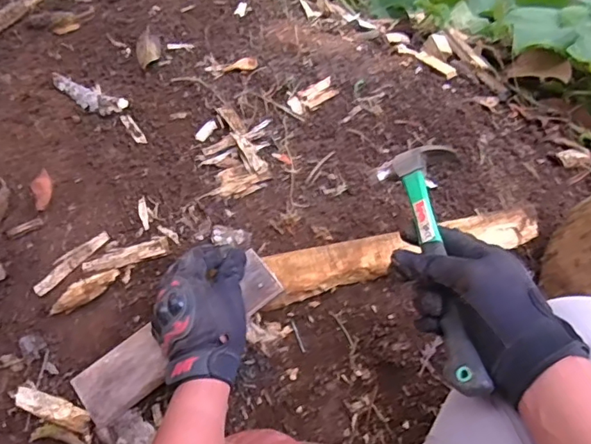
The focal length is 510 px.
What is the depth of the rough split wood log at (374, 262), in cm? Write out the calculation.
Edge pixels: (278, 280), (536, 214)
Actual size ≈ 32.7 cm
Size in pixels = √((536 - 278)² + (280 - 214)²) = 266 px
Distance from the camera = focal length × actual size / size in pixels = 510 × 32.7 / 266 = 62.7 cm
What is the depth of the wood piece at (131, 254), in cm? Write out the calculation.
Edge pixels: (81, 268), (168, 244)
Actual size ≈ 11.1 cm
Size in pixels = √((168 - 81)² + (268 - 244)²) = 90 px
Distance from the camera = focal length × actual size / size in pixels = 510 × 11.1 / 90 = 62.9 cm
